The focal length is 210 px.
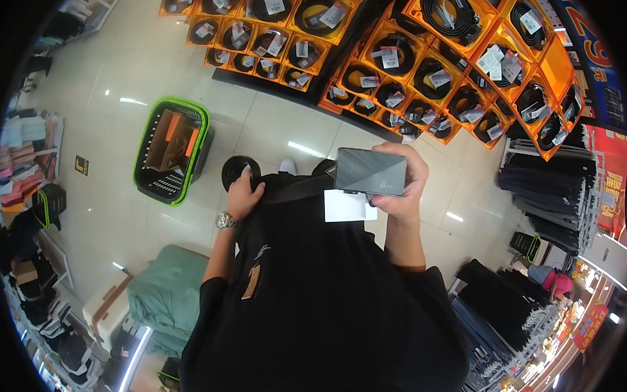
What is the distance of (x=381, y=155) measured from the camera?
7.50 inches

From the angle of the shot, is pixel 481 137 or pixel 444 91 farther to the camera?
pixel 481 137

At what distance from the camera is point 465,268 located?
1.88m

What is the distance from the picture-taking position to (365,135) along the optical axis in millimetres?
1453

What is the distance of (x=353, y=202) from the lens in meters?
0.28

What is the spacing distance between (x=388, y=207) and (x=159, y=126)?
3.538 feet

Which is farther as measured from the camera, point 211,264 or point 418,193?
point 211,264

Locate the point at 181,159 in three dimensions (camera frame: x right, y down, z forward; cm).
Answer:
(-71.8, -20.7, 98.4)

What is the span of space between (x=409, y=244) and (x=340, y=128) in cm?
126.4

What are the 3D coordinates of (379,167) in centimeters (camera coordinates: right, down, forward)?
(6.1, -2.7, 19.0)

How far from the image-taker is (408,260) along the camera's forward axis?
13.73 inches

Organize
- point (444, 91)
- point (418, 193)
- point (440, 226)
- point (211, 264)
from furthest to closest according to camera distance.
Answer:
point (440, 226), point (444, 91), point (211, 264), point (418, 193)

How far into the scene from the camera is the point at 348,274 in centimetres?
49.1

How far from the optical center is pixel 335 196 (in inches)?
11.57

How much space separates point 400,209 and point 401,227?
104 mm

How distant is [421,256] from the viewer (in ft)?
1.18

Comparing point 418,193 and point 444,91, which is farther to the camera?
point 444,91

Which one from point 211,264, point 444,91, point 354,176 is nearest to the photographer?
point 354,176

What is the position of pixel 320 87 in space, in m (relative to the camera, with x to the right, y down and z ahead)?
(0.040, -0.654, 1.159)

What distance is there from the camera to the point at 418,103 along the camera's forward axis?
788 mm

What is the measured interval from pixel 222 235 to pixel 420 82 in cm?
68.0

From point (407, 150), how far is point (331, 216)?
14.0 centimetres

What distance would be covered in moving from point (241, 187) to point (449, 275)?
7.908 feet
